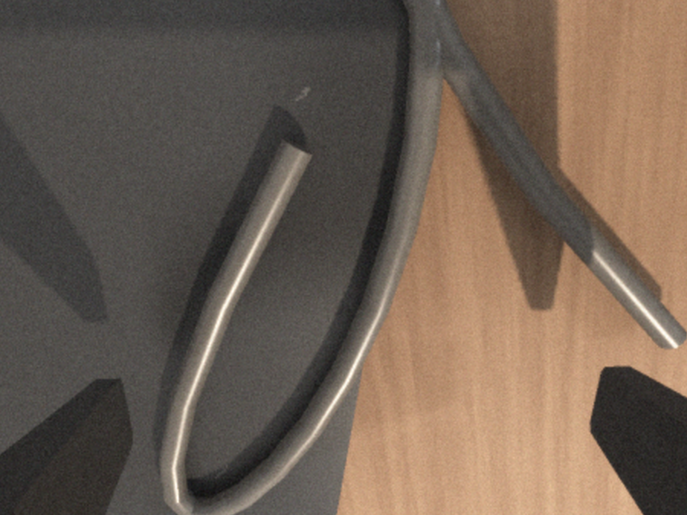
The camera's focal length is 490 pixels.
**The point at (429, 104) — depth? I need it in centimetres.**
7.9

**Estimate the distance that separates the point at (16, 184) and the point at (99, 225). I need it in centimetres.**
1.6

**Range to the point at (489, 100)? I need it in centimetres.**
7.9

